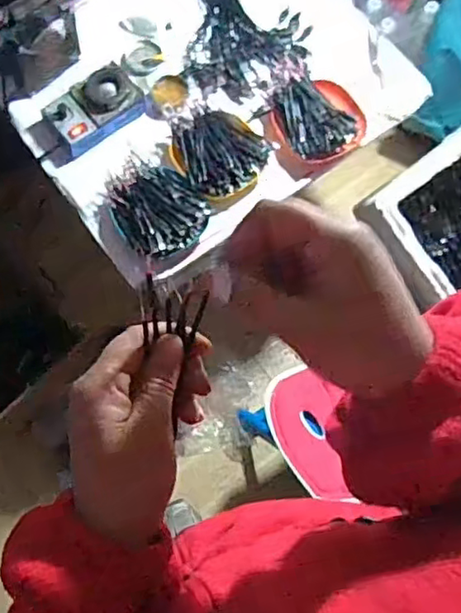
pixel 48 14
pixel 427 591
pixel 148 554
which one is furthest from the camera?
pixel 48 14

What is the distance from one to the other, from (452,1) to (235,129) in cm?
54.8

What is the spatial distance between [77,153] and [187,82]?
0.742 ft

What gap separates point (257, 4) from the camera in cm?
110.8

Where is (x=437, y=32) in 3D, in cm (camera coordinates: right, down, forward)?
(38.7, -52.9, 130.6)

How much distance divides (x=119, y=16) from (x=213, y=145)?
31.7cm

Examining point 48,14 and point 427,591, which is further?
point 48,14

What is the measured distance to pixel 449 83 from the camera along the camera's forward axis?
1351 mm

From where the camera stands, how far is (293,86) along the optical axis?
999 millimetres

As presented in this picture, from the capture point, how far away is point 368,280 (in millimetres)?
307

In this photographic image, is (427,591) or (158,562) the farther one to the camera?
(158,562)

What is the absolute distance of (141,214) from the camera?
0.93 metres

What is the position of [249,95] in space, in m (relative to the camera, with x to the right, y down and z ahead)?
(0.022, -0.341, 1.040)

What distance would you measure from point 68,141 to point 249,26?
362mm

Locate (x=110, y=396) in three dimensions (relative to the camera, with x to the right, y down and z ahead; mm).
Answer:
(-63, 47, 315)

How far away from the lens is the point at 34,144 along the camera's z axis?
0.98 m

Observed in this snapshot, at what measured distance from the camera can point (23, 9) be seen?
1025 millimetres

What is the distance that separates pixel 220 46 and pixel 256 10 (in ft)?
0.35

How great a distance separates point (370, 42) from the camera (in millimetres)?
1096

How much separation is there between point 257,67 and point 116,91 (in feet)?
0.77

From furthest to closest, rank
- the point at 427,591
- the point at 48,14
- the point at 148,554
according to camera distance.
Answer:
the point at 48,14
the point at 148,554
the point at 427,591

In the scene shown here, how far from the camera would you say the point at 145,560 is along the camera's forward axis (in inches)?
12.08
